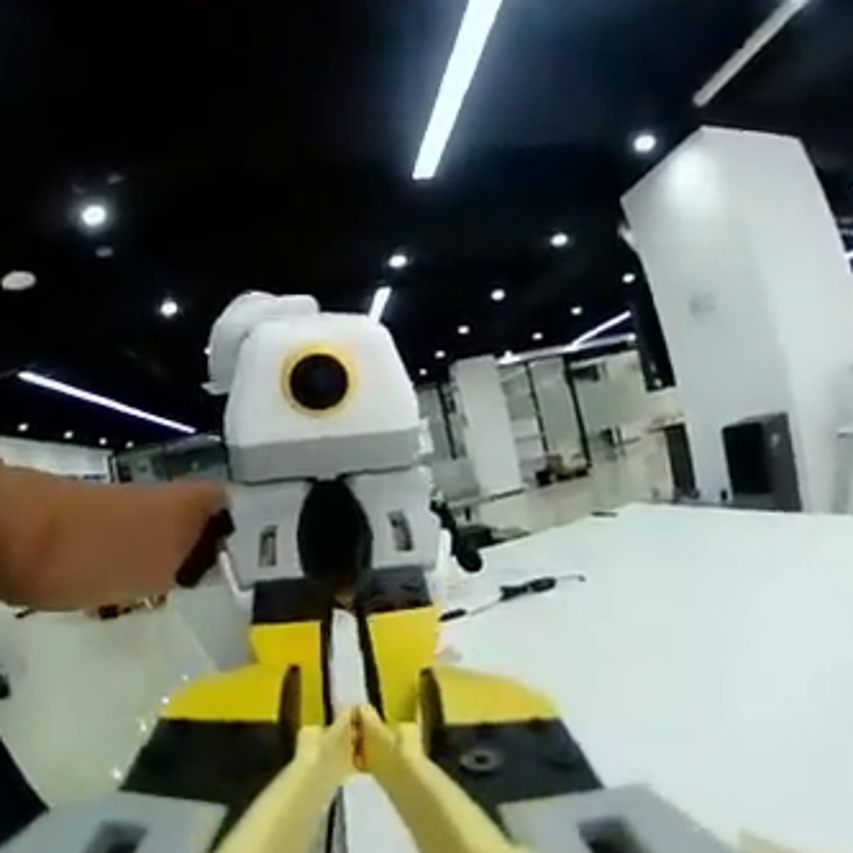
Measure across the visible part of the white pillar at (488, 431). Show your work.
Real span ≈ 145.9 cm
Edges: (474, 360), (501, 496)
Span in pixels = √((501 − 474)² + (496 − 360)²) = 139 px
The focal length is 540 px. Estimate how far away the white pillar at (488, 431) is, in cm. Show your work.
Depth = focal length × real span ÷ span in pixels = 540 × 145.9 ÷ 139 = 566.8 cm
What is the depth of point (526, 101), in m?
2.326
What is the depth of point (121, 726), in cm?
251.7
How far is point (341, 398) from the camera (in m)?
0.199
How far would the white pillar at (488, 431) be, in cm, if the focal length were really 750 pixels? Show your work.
Depth = focal length × real span ÷ span in pixels = 750 × 145.9 ÷ 139 = 787.2 cm
